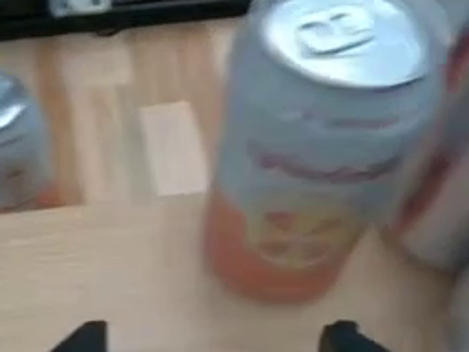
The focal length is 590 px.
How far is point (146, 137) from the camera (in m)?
0.50
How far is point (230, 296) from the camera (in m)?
0.26
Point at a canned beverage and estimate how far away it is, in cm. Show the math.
Pixel: (334, 51)
Endpoints: (227, 119), (406, 146)
Apparent size = √((406 - 227)² + (146 - 119)²) = 181 px
Real size ≈ 5.3 cm
Distance from the camera = focal length × real size / apparent size = 590 × 5.3 / 181 = 17.3 cm
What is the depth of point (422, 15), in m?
0.17
